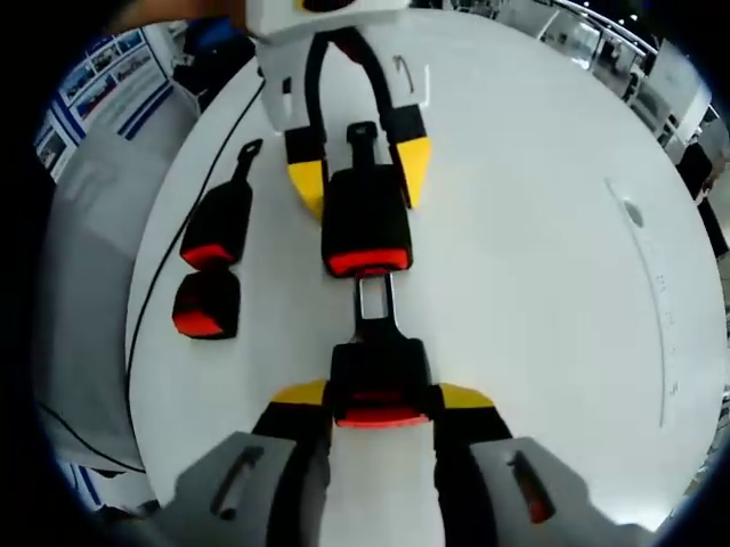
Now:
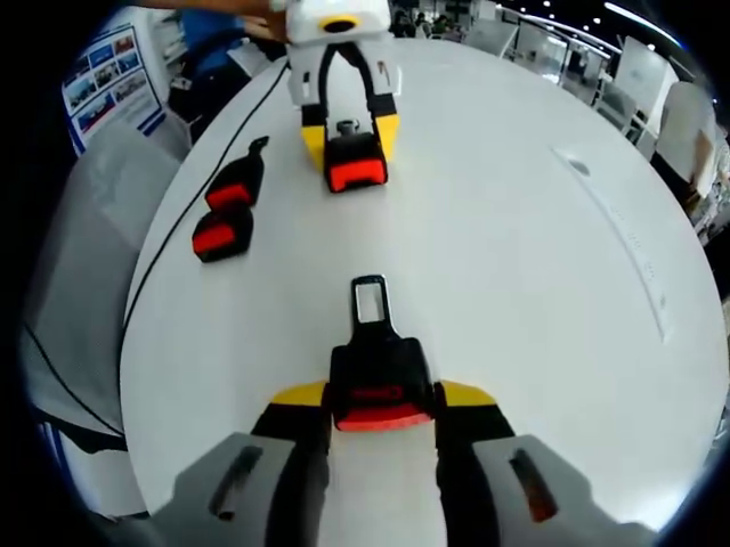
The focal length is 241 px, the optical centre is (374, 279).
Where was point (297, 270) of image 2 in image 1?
[295, 370]
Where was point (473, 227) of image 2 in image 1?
[511, 326]
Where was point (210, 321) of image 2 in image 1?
[210, 404]
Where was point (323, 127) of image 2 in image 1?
[319, 160]
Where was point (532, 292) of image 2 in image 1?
[551, 407]
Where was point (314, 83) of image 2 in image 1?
[299, 95]
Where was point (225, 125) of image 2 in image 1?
[219, 116]
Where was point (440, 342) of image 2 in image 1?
hidden
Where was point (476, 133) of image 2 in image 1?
[526, 156]
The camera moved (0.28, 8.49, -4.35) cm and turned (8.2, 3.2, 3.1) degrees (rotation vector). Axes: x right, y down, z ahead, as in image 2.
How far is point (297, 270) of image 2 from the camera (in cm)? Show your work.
Same point in image 1: (295, 370)
Lens distortion: too large to triangulate
Depth: about 16.8 cm
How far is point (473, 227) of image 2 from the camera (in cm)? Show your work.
Same point in image 1: (511, 326)
Lens distortion: too large to triangulate
Depth: about 17.5 cm
